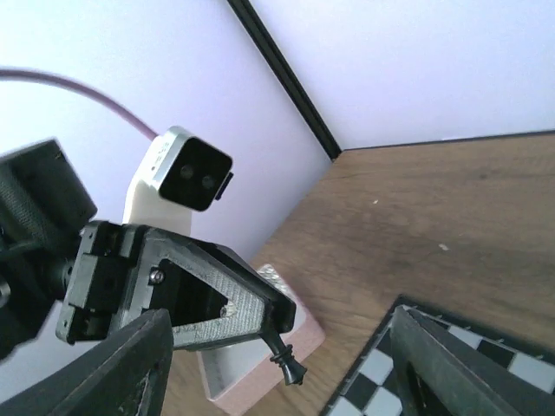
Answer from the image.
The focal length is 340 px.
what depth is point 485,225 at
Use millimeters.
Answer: 450
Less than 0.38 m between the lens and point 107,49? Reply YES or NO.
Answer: NO
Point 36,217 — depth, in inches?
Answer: 8.3
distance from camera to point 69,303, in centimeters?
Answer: 17.0
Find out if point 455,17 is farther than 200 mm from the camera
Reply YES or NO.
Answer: YES
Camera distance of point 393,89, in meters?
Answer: 0.669
